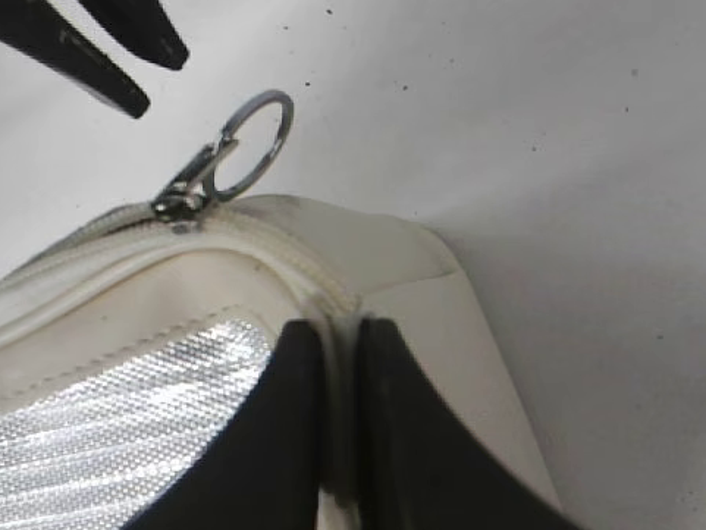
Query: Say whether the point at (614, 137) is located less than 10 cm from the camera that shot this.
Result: No.
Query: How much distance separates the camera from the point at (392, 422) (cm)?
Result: 8.7
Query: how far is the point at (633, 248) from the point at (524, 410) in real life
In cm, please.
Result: 6.2
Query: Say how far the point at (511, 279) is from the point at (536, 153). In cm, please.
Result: 4.2
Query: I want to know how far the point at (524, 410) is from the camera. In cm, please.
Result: 23.8
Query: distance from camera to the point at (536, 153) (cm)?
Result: 23.4
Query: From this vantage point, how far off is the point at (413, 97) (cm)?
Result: 24.7
